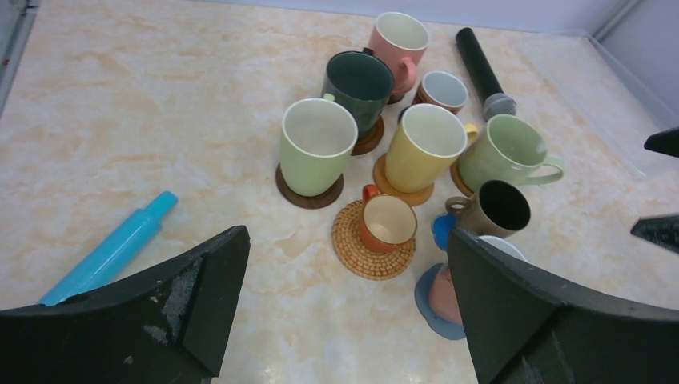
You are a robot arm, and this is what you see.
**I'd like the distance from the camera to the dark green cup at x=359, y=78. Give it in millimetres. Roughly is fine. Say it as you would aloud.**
Four hundred eighty millimetres

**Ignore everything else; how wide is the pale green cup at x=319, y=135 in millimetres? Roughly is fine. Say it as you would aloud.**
Seventy-nine millimetres

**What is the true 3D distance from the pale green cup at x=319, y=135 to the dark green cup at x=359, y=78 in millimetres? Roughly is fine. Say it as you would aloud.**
One hundred twenty-two millimetres

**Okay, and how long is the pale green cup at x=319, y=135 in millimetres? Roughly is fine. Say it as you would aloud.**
One hundred twelve millimetres

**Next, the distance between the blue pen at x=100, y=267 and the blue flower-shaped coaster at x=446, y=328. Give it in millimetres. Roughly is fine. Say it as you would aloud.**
Three hundred sixty-seven millimetres

